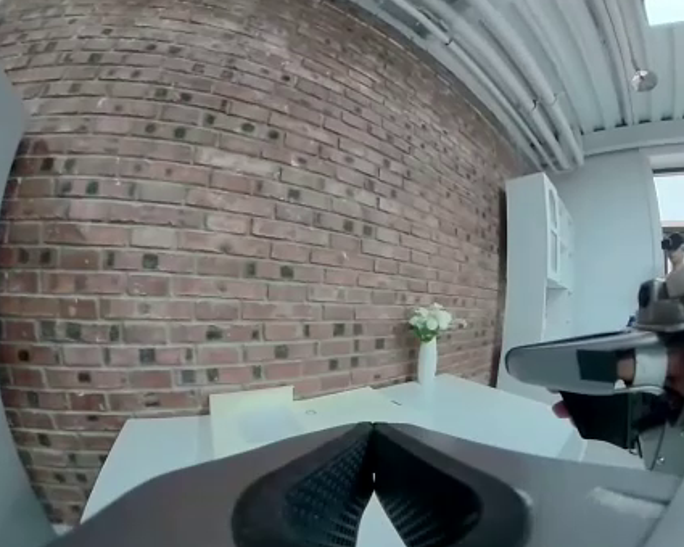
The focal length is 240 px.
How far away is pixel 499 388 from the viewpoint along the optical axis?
1231 millimetres

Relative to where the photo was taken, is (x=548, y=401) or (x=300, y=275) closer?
(x=300, y=275)

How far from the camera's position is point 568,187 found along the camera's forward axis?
1.890 metres

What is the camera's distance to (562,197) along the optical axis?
6.381ft

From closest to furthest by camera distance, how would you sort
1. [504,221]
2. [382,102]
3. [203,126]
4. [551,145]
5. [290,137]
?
[203,126]
[290,137]
[382,102]
[504,221]
[551,145]

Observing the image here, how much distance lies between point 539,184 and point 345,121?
48.28 inches

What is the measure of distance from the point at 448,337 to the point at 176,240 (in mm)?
1145

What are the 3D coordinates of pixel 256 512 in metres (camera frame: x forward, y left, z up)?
(0.042, 0.023, -0.057)

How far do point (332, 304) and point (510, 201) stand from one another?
1.375 m

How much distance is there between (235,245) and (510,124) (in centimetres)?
224.8

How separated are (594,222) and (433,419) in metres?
2.628

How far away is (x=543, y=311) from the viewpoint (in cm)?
108.6

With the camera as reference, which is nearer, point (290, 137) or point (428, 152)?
point (290, 137)

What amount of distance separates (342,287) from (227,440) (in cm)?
54.8

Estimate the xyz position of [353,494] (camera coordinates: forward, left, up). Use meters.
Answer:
(0.076, -0.002, -0.091)

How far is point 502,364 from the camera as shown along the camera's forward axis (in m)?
1.244

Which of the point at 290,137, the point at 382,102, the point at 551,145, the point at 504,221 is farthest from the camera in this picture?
the point at 551,145

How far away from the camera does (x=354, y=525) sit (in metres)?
0.072

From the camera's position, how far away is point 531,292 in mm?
1159

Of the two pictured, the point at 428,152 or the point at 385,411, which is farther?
the point at 428,152

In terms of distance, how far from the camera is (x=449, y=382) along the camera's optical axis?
35.94 inches

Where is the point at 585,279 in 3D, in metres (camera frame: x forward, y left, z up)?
(1.658, -2.304, 0.031)

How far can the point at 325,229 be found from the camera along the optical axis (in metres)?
0.792
